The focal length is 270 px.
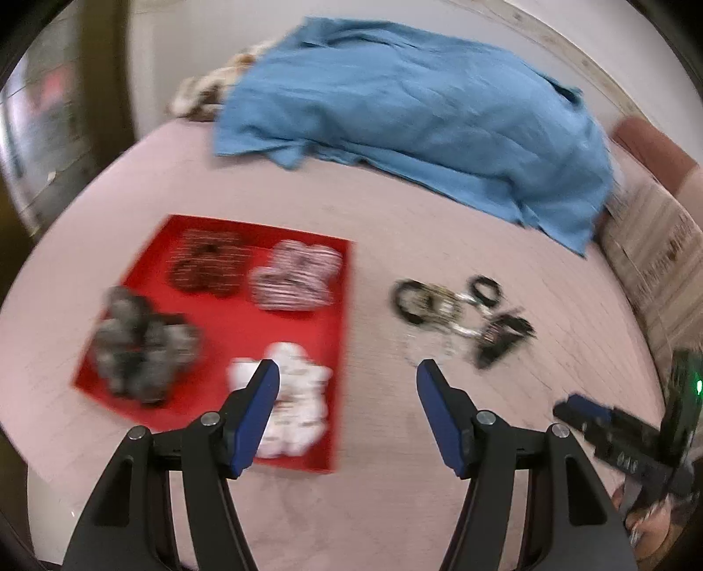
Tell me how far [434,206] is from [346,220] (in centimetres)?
18.5

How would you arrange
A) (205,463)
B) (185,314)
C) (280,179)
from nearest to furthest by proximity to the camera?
(205,463)
(185,314)
(280,179)

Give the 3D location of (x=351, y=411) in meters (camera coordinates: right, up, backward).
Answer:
(0.002, -0.101, -0.221)

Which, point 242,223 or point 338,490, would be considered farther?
point 242,223

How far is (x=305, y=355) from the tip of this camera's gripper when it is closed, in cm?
12.0

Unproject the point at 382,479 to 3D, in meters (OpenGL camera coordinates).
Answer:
(0.028, -0.152, -0.185)

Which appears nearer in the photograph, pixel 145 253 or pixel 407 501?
pixel 407 501

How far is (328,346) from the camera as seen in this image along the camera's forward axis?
25.1 centimetres

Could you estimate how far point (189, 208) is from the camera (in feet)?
1.118

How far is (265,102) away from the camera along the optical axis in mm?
433

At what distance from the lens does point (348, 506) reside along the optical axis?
16.7 centimetres

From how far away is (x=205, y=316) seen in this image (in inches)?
9.54

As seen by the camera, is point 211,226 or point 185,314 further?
point 211,226

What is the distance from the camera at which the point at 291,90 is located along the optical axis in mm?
427

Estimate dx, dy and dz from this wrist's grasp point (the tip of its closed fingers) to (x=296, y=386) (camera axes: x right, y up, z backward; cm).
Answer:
(-3.8, -3.2, -5.8)

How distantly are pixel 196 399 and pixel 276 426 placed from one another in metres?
0.083

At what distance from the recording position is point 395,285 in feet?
1.051

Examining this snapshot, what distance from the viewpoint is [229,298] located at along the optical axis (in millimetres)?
260

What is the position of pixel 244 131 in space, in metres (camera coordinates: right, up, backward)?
(-0.218, 0.342, -0.456)

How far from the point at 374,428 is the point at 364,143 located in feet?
1.684

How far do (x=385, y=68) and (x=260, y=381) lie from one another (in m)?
0.652

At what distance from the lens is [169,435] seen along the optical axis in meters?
0.068

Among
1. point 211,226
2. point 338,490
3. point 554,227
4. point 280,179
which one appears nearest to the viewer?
point 338,490

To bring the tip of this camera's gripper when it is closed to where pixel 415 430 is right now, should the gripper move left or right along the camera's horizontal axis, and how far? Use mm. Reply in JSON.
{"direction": "right", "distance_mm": 61}

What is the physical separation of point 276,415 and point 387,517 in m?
0.127

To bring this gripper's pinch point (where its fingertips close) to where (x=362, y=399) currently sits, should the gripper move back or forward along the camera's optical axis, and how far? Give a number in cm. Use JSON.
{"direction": "forward", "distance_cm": 10.0}

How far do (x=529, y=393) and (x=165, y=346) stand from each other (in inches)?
15.06
